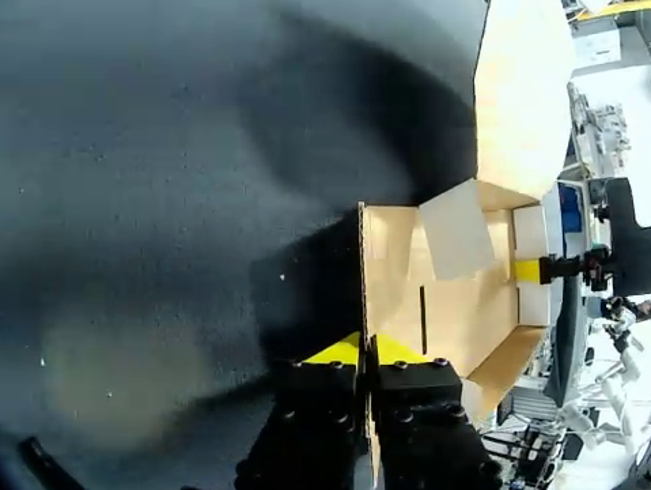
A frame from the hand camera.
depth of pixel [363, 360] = 10.2 centimeters.
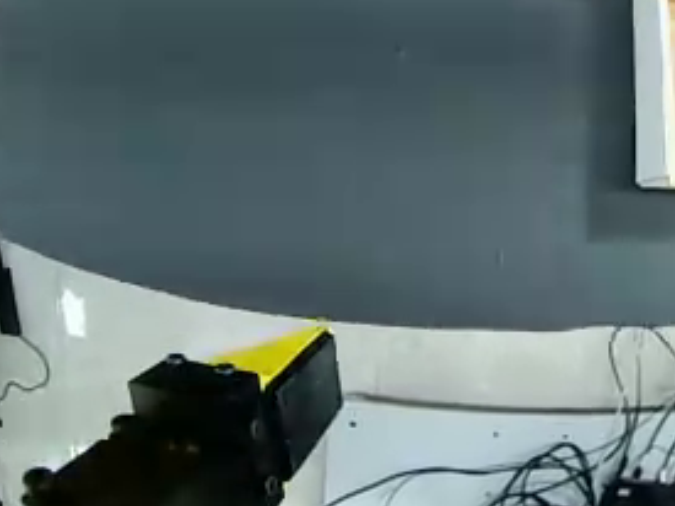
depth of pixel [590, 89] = 28.0 centimeters.
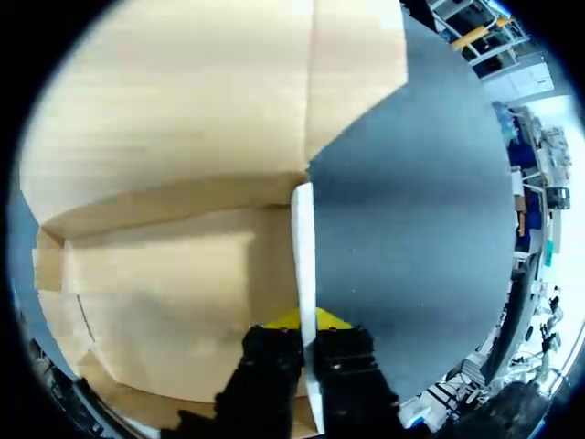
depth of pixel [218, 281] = 9.5 centimeters.
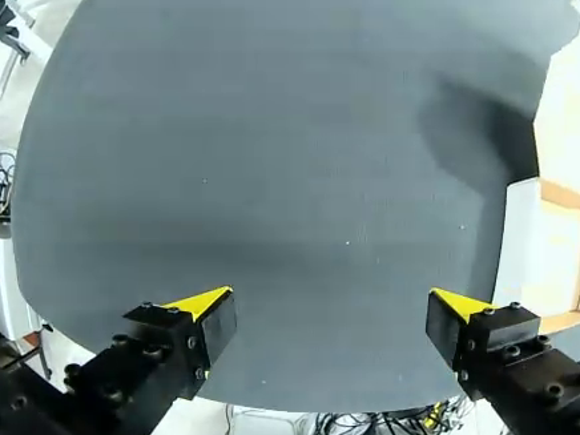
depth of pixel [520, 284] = 17.3 centimeters.
